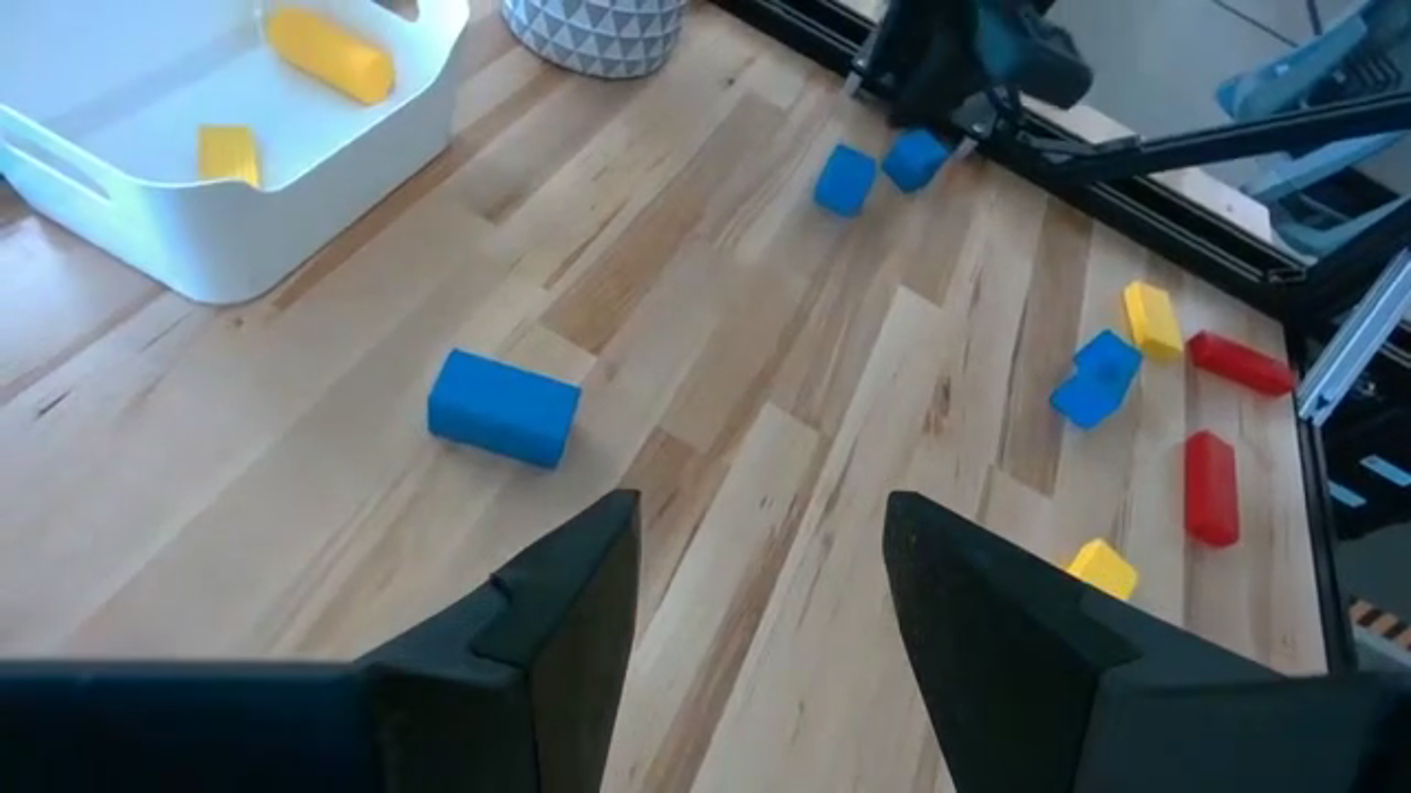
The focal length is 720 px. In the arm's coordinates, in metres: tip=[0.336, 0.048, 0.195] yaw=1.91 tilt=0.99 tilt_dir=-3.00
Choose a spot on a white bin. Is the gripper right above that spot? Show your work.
White bin: pixel (124, 73)
Going straight down, the gripper lands at: (582, 755)
Offset right in the picture ≈ -0.272 m
Offset up in the picture ≈ 0.300 m
Picture right, in the arm's axes = (cos(yaw), sin(yaw)) = (cos(1.91), sin(1.91)) = (-0.333, 0.943)
Picture up, in the arm's axes = (-sin(yaw), cos(yaw)) = (-0.943, -0.333)
Move = offset right * picture right + offset up * picture up = -0.272 * (-0.333, 0.943) + 0.300 * (-0.943, -0.333) = (-0.192, -0.356) m
New position = tip + move = (0.336, 0.048) + (-0.192, -0.356) = (0.144, -0.308) m
Distance to move = sqrt((-0.192)^2 + (-0.356)^2) = 0.404 m
Lined up (within 0.02 m)? 0.404 >= 0.02, so no
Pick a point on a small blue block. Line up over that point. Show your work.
Small blue block: pixel (849, 168)
Going straight down, the gripper lands at: (582, 755)
Offset right in the picture ≈ 0.140 m
Offset up in the picture ≈ 0.369 m
Picture right, in the arm's axes = (cos(yaw), sin(yaw)) = (cos(1.91), sin(1.91)) = (-0.333, 0.943)
Picture up, in the arm's axes = (-sin(yaw), cos(yaw)) = (-0.943, -0.333)
Move = offset right * picture right + offset up * picture up = 0.140 * (-0.333, 0.943) + 0.369 * (-0.943, -0.333) = (-0.395, 0.009) m
New position = tip + move = (0.336, 0.048) + (-0.395, 0.009) = (-0.059, 0.057) m
Distance to move = sqrt((-0.395)^2 + 0.009^2) = 0.395 m
Lined up to begin with (within 0.02 m)? 0.395 >= 0.02, so no
